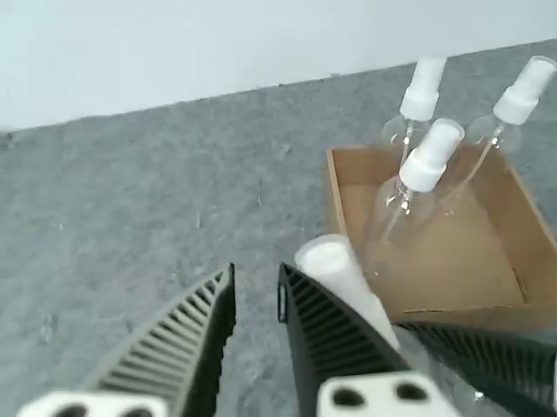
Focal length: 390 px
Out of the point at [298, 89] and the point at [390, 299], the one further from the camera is the point at [298, 89].
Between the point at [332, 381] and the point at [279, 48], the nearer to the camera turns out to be the point at [332, 381].
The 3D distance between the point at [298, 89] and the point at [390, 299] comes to 298 millimeters.
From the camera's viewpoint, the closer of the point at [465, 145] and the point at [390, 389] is the point at [390, 389].
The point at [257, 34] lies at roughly 448 millimeters from the camera.
